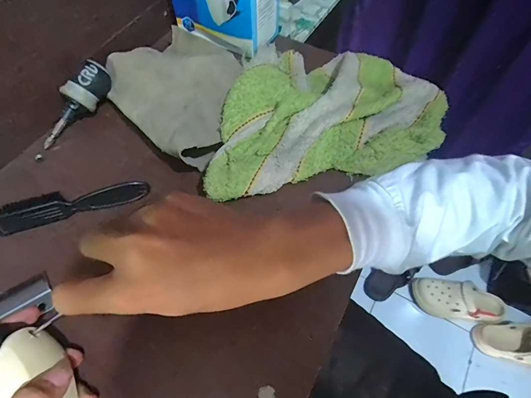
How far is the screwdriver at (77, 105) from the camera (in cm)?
36.3
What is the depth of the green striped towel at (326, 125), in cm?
35.8
